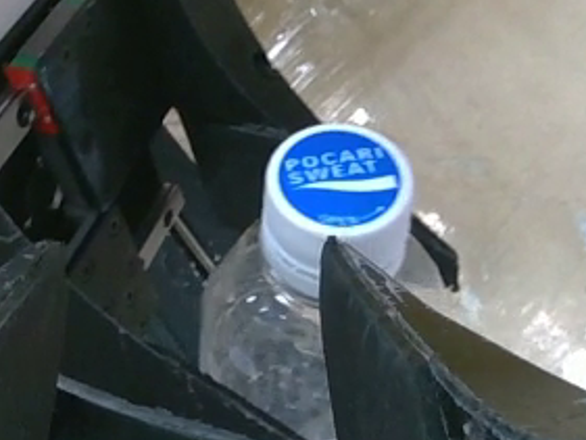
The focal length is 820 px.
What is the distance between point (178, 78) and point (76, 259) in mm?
55

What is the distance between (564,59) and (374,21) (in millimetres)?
101

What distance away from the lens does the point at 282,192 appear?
0.164 m

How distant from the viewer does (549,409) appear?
7.8 cm

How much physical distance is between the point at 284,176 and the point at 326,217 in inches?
0.51

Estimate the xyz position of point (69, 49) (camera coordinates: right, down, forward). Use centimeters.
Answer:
(-5.1, -3.9, 18.0)

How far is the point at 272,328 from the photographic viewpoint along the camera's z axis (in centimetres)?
19.4

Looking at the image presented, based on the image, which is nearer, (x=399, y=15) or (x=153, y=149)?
(x=153, y=149)

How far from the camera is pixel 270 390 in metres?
0.196

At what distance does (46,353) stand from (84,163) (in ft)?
0.256

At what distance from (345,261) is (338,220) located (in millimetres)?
30

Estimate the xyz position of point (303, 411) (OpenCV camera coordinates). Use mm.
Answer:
(2, 44, 196)

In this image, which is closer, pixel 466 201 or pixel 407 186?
pixel 407 186

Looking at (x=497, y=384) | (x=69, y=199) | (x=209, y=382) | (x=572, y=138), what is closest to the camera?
(x=497, y=384)

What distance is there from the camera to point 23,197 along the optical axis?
0.642 feet

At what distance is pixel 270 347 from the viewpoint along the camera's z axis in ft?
0.639

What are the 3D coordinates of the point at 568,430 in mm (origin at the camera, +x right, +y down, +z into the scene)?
(22, 17, 69)

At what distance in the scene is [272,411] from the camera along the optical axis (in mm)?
198

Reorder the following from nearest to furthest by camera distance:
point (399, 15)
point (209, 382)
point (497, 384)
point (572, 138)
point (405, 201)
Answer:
1. point (497, 384)
2. point (405, 201)
3. point (209, 382)
4. point (572, 138)
5. point (399, 15)

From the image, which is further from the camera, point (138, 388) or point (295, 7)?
point (295, 7)

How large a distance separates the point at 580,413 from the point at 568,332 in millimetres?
353

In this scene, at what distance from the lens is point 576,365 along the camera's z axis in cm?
41.0

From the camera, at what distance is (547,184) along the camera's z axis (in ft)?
1.360
